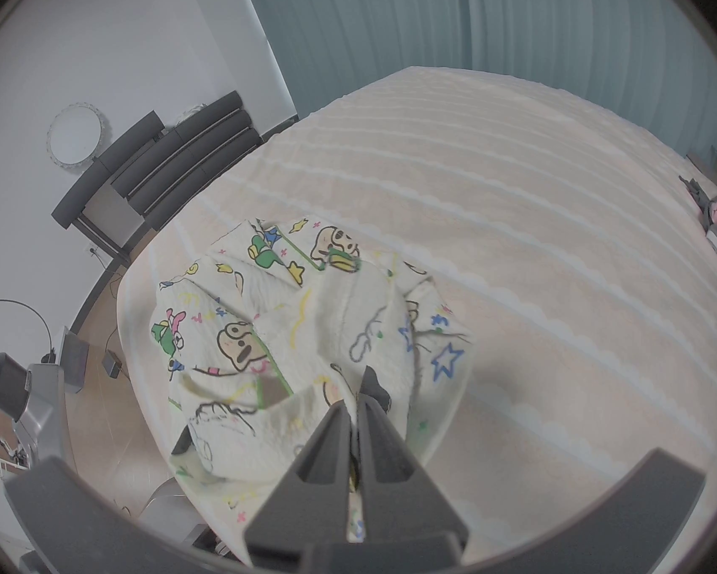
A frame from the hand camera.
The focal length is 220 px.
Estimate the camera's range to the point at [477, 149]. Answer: 282 mm.
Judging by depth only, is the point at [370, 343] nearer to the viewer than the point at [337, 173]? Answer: Yes.
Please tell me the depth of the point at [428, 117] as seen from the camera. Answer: 373 mm.
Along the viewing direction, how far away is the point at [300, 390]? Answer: 102 mm.
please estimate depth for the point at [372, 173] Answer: 288 mm.
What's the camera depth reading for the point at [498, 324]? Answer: 155 mm.
